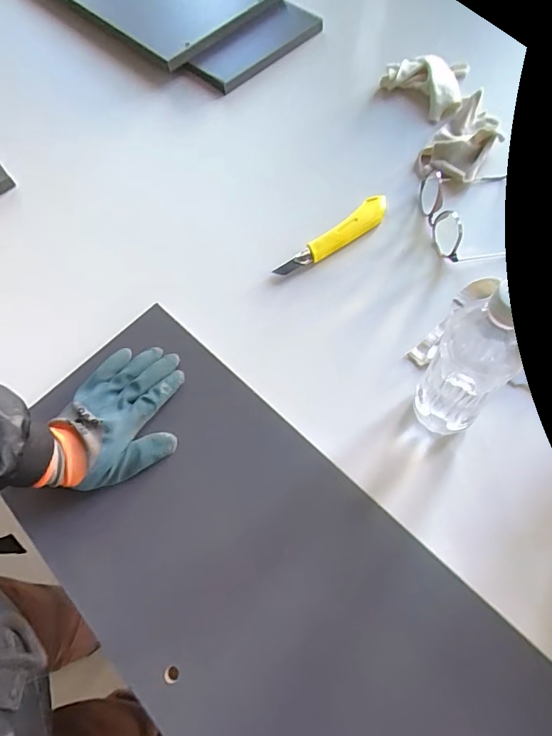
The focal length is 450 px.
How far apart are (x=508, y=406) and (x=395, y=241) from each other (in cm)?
25.2

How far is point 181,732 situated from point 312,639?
0.13 meters

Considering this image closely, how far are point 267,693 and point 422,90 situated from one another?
82.2 cm

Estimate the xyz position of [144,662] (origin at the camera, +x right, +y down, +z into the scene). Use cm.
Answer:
(-11.6, 25.9, 39.6)

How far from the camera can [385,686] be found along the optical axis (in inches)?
14.89

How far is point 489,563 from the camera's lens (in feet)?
1.38

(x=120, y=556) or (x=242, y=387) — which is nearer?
(x=120, y=556)

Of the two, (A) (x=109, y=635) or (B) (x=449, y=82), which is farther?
(B) (x=449, y=82)

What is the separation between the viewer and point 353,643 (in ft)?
1.30

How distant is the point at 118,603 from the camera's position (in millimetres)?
420

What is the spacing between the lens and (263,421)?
18.94 inches

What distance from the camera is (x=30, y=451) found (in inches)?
16.22

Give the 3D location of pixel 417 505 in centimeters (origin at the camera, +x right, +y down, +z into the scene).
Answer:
(14.1, 13.7, 44.7)

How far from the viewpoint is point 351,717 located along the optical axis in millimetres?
373

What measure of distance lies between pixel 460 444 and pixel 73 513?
1.327ft

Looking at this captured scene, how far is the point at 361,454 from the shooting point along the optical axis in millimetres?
480

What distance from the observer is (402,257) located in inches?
22.81

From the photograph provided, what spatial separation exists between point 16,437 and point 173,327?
22.1 cm

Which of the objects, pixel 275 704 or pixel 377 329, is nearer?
pixel 275 704

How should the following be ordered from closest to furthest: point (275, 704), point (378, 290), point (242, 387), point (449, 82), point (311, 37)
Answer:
point (275, 704) → point (242, 387) → point (378, 290) → point (449, 82) → point (311, 37)

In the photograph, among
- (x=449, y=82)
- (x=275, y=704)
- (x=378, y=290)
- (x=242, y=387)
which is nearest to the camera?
(x=275, y=704)

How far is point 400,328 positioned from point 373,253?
0.385 ft

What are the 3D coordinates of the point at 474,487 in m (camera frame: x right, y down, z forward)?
(0.199, 0.121, 0.453)
